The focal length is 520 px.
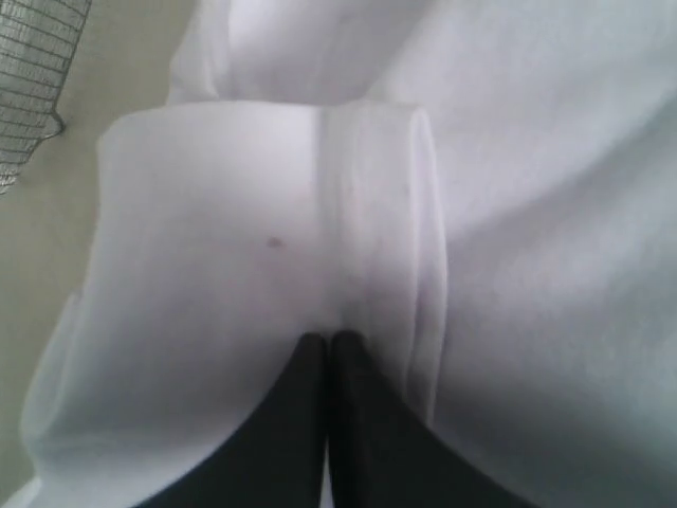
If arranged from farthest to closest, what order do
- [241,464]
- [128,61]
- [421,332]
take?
[128,61], [421,332], [241,464]

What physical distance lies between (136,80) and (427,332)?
0.150m

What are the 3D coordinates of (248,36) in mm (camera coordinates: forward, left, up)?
(158, 27, 59)

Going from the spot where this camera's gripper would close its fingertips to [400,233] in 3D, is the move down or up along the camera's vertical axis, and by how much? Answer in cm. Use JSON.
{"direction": "up", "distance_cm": 3.1}

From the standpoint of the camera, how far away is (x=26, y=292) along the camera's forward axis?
9.00 inches

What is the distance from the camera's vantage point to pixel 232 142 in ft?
0.445

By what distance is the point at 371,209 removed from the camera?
0.122m

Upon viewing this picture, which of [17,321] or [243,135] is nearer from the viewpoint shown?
[243,135]

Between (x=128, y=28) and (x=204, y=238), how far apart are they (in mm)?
120

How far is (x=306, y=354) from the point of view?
0.103m

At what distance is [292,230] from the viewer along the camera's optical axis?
0.130 metres

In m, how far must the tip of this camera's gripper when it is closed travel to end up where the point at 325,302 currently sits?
0.016

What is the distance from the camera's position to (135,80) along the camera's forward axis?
199 mm

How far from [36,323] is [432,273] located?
181 millimetres

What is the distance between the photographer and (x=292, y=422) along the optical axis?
7.9 cm

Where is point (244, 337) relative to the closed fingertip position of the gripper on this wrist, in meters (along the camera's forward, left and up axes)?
(0.011, 0.022, 0.005)

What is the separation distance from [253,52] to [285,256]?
67 mm

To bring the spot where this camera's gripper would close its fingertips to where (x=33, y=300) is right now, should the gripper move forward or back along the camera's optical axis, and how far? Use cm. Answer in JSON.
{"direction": "forward", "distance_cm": 10.3}

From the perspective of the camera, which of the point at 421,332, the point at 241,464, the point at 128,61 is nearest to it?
the point at 241,464

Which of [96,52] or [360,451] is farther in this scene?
[96,52]

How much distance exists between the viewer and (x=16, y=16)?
199 millimetres

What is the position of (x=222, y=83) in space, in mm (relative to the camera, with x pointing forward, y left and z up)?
(159, 34, 45)

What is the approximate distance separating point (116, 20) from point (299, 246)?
14.8 centimetres

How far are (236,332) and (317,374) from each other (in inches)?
1.68

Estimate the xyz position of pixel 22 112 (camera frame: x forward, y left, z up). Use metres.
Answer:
(0.234, 0.139, 0.053)

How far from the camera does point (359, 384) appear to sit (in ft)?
0.301

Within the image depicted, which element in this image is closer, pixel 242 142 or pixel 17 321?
pixel 242 142
